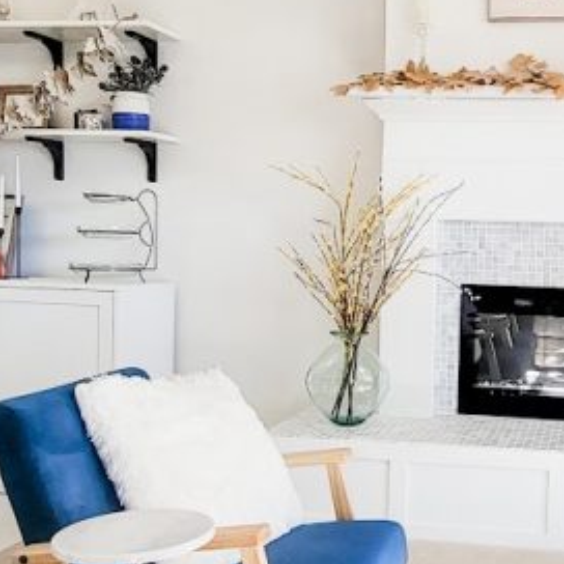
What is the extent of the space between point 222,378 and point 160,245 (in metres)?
1.90

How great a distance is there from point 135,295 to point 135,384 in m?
1.73

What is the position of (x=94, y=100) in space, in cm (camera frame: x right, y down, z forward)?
(-80, -78, 438)

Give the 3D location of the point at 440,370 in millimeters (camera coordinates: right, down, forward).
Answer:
(613, 337, 3950)

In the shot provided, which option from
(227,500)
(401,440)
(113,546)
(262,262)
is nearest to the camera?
(113,546)

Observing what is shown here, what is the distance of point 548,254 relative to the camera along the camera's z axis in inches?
151

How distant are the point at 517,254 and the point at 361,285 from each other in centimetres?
64

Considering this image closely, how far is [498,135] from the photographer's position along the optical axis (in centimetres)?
373

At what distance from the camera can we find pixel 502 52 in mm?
3734

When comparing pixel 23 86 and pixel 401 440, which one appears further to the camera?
pixel 23 86

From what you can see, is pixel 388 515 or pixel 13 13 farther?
pixel 13 13

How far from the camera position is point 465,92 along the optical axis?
11.7ft

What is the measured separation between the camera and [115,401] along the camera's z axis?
2.28 meters

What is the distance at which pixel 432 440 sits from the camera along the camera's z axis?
3.54 m

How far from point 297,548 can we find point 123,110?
230 centimetres

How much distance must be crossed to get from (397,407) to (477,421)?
0.31 metres

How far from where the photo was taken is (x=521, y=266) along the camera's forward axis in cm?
386

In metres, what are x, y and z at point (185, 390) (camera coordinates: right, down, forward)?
(-0.22, 0.25, 2.44)

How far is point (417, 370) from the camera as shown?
387cm

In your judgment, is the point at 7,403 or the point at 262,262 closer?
the point at 7,403

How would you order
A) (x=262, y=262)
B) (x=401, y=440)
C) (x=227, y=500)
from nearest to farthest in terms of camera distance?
(x=227, y=500)
(x=401, y=440)
(x=262, y=262)

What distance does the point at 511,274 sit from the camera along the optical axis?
12.7 ft

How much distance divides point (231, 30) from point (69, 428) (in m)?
2.47
